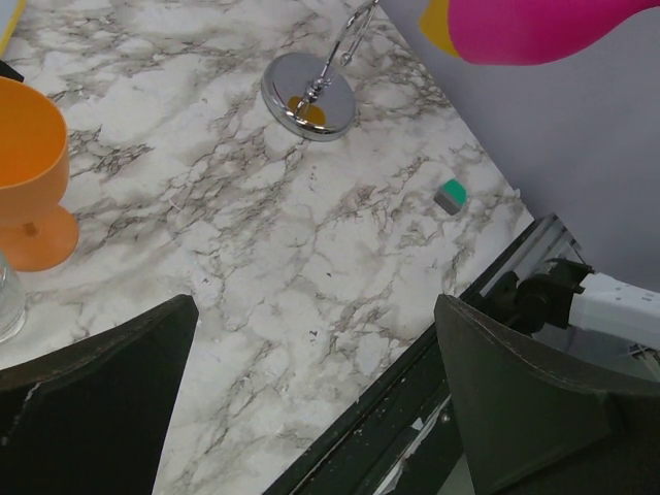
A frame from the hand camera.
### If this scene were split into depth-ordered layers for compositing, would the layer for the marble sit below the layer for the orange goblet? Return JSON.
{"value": "yes"}

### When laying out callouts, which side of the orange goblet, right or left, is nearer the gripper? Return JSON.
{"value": "right"}

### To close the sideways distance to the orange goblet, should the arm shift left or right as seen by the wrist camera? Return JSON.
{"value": "left"}

